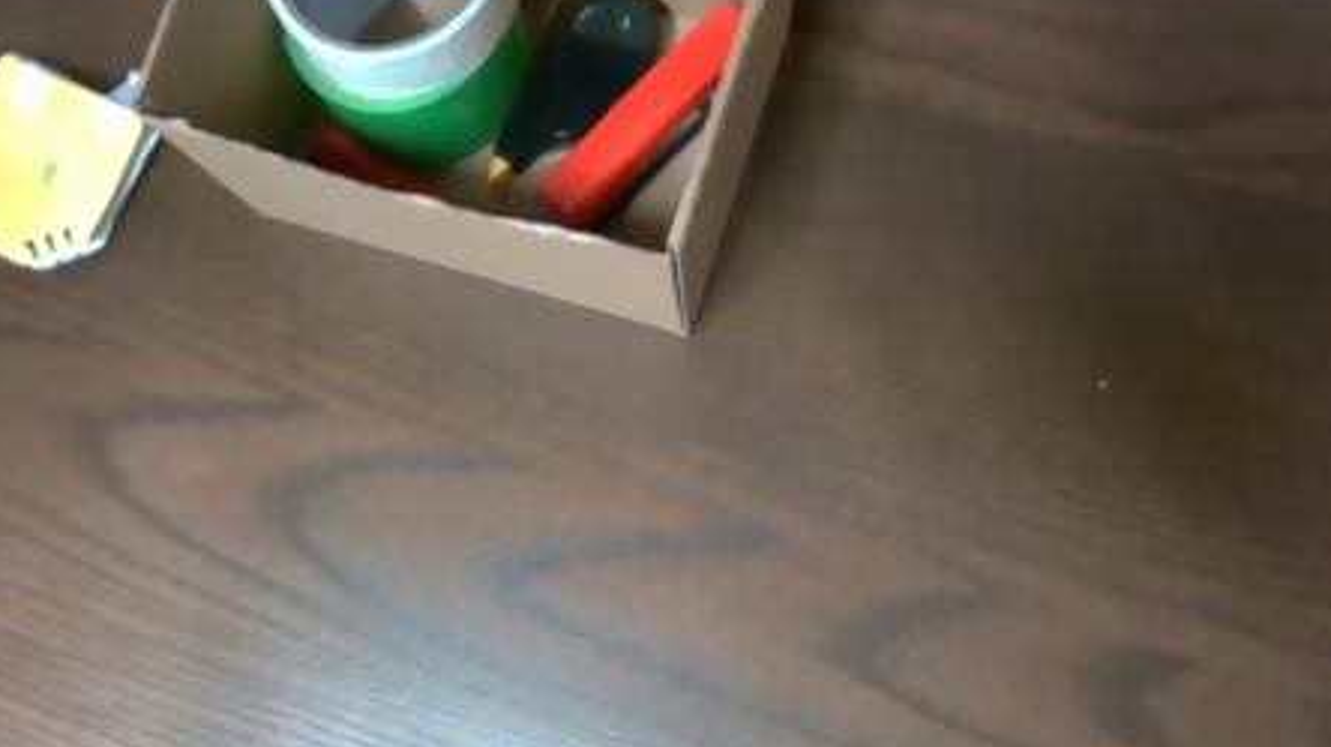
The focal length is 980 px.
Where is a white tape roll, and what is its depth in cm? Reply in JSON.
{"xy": [391, 70], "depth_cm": 31.8}
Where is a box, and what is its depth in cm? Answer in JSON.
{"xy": [232, 109], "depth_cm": 36.1}
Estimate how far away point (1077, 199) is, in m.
0.373
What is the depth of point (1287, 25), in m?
0.370
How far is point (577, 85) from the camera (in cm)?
39.0
